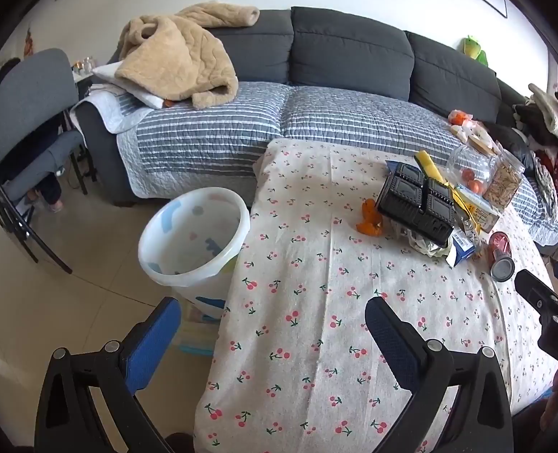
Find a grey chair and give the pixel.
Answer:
(29, 101)

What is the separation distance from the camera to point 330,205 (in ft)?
1.094

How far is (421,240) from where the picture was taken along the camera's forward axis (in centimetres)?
24.7

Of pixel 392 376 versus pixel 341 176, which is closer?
pixel 392 376

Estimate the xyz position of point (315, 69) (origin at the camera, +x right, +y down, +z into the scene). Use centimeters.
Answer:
(15.6, -66.6, 75.5)

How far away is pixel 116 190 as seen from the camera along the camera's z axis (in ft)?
2.376

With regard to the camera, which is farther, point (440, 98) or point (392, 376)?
point (440, 98)

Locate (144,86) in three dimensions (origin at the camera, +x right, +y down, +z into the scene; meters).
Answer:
(-0.399, -0.427, 0.475)

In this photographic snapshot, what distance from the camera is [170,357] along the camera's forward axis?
424 mm

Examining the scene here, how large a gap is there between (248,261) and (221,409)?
173mm

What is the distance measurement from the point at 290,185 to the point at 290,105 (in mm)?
388

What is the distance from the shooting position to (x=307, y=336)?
197 millimetres

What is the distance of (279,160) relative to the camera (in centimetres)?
42.7

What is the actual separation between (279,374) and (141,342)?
15.1 cm

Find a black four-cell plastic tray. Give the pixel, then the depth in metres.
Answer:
[414,203], 0.226 metres

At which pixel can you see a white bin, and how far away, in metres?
[193, 237], 0.415 metres

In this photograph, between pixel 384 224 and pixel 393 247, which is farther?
pixel 384 224

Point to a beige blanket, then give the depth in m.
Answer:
(176,61), 0.500 m

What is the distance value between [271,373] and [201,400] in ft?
0.239

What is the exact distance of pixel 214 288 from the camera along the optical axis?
0.281 meters

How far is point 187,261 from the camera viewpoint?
0.404 meters
